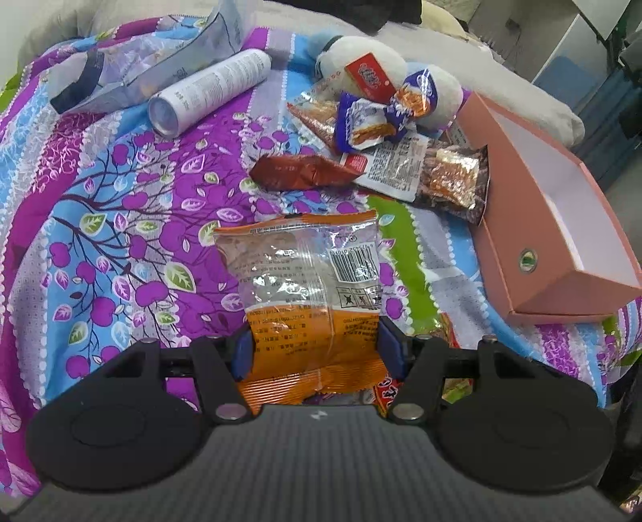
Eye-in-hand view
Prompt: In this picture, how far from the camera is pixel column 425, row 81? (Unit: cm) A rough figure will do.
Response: 34 cm or so.

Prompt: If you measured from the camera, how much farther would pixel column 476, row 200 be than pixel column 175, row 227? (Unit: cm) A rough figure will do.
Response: My estimate is 9 cm.

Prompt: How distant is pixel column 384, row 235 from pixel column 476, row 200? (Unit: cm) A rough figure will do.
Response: Around 13 cm, point to point.

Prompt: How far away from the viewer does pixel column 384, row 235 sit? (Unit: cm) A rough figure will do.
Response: 31 cm.

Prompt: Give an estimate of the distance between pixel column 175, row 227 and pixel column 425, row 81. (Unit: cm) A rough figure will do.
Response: About 35 cm apart.

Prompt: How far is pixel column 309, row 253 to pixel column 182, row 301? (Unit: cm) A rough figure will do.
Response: roughly 13 cm

